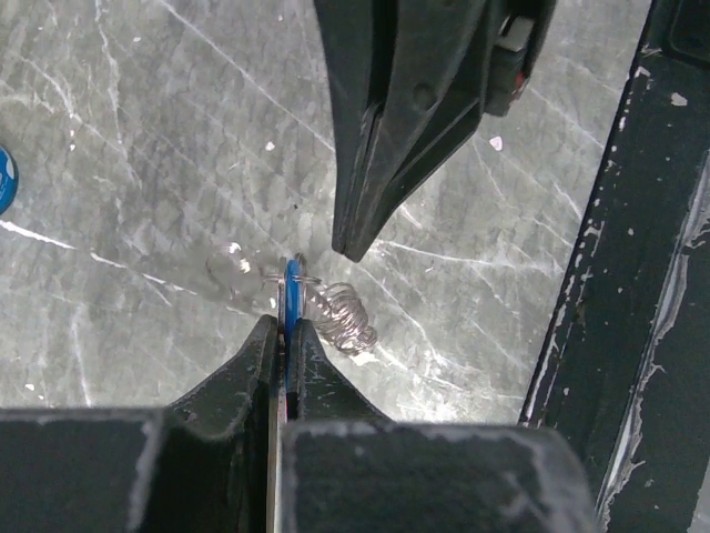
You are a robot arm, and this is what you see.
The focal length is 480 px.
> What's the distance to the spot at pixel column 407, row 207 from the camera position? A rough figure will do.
Roughly 34 cm
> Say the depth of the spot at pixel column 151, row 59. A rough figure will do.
Roughly 34 cm
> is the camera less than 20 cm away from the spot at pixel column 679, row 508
No
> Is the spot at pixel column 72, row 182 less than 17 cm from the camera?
No
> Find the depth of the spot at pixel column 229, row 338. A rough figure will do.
Roughly 32 cm
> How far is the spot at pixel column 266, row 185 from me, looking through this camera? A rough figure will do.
Roughly 33 cm
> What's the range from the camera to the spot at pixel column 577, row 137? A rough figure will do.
Roughly 35 cm
